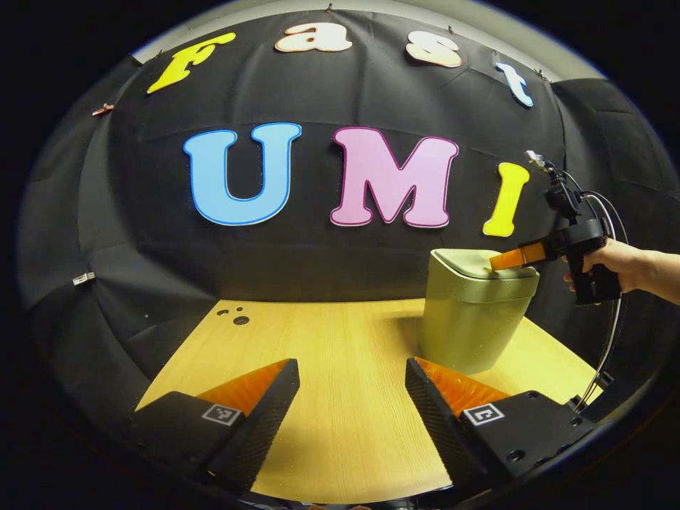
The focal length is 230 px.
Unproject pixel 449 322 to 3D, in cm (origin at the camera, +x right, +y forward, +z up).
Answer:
(20.9, 38.0, -14.6)

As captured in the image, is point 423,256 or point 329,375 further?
point 423,256

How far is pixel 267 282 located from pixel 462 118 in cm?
84.5

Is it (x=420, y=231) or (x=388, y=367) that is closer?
(x=388, y=367)

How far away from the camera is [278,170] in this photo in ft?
1.680

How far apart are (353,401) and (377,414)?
58 millimetres

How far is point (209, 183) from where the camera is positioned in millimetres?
491

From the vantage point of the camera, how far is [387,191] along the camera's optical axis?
1.868ft

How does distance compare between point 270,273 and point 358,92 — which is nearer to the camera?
point 358,92

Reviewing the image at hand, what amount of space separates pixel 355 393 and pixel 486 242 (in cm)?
66.4

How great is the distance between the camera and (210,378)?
0.384 meters

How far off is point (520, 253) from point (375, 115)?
0.495 m

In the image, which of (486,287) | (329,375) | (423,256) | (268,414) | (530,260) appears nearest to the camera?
(268,414)

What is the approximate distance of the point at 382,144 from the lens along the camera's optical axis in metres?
0.513

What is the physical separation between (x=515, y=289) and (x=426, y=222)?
1.151ft

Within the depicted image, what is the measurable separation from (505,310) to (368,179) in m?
0.469

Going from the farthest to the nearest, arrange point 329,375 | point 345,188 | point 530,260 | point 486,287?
point 345,188 > point 329,375 > point 486,287 > point 530,260

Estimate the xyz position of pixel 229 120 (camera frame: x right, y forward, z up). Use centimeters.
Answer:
(-28.6, 43.1, 39.0)

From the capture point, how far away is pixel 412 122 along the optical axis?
49.1 cm

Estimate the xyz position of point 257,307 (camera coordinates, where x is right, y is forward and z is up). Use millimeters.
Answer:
(-291, 740, -206)

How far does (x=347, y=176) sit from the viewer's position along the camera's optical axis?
1.776ft

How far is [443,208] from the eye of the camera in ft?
1.966

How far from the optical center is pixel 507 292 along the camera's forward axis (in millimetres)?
321
